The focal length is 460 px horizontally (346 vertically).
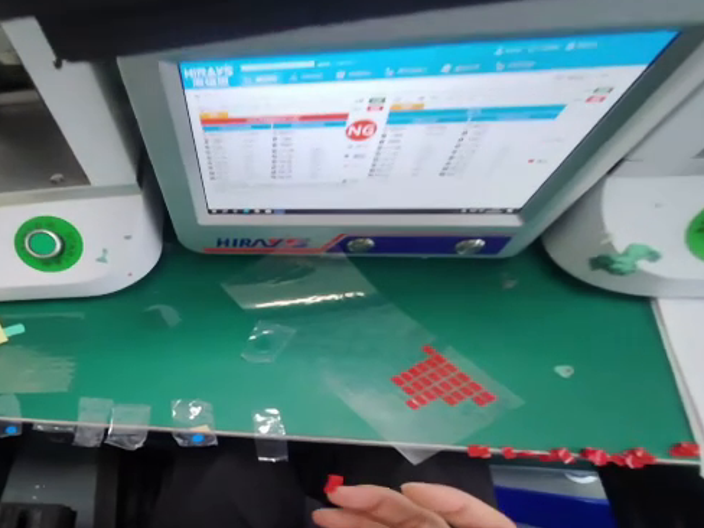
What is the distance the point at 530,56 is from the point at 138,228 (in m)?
0.26

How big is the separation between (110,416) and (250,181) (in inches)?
9.93

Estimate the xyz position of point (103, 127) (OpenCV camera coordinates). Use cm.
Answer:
(-15.6, -11.7, 30.1)

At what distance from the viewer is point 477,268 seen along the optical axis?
1.486ft

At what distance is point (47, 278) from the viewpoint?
345mm

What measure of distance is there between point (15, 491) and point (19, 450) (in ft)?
0.42

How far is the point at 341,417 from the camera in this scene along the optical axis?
337 millimetres

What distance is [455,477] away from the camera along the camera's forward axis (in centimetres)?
37.5

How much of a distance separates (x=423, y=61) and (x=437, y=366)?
24.7cm

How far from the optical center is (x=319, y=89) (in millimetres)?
291

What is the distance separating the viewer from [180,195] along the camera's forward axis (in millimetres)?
346

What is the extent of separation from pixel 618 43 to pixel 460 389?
25.3cm

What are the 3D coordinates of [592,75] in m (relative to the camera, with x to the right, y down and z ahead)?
(0.101, -0.108, 0.306)

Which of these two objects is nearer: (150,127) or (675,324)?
(150,127)

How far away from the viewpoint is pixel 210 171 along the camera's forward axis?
1.092ft

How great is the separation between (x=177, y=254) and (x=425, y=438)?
302mm

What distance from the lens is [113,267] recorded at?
35.9 cm

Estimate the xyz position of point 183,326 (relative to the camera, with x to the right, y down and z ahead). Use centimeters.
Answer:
(-13.6, 6.3, 36.9)

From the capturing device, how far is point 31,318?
0.36 meters
